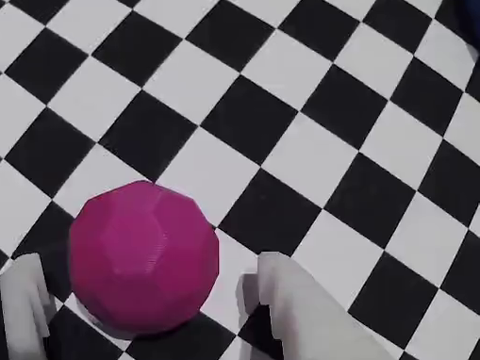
**teleop here, will the pink ball fit between the pads at 4.4 centimetres open? Answer yes or no.**
Yes.

**Estimate how far from the lens the pink ball is. Use a full sentence.**
The camera is separated from the pink ball by 9.8 centimetres.

